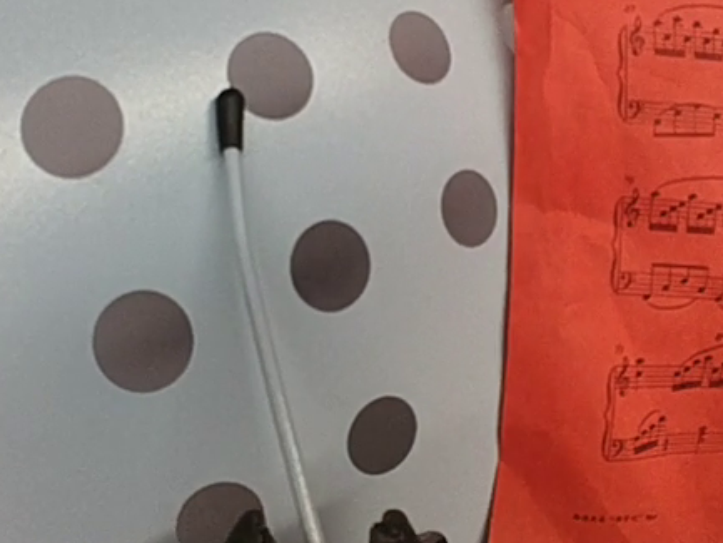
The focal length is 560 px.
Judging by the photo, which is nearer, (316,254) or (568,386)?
(316,254)

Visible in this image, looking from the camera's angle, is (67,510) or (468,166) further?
(468,166)

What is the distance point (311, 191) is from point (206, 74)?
34mm

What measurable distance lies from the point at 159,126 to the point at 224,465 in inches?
2.71

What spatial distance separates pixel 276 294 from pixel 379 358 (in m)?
0.03

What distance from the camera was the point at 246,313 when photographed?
11.1 cm

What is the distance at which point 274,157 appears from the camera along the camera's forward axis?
0.12m

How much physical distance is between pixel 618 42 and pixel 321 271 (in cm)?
10.0

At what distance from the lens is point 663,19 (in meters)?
0.13

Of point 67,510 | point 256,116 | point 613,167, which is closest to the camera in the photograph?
point 67,510

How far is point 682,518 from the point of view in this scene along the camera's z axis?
0.14 m

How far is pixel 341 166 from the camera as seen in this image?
0.12 meters

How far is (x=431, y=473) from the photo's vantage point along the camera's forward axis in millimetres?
137

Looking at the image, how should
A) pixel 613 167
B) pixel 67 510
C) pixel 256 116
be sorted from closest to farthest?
pixel 67 510, pixel 256 116, pixel 613 167

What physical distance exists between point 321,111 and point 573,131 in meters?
0.07

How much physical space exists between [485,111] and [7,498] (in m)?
0.15

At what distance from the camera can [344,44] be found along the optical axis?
0.12 m

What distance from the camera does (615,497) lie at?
143 millimetres

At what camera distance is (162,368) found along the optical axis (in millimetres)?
101

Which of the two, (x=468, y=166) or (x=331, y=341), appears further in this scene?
(x=468, y=166)

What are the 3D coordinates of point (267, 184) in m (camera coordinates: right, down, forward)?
(-0.019, -0.018, 0.114)

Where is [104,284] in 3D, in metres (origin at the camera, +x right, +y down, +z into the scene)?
(-0.048, 0.003, 0.097)

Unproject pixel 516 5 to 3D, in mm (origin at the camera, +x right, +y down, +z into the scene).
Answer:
(45, -74, 143)
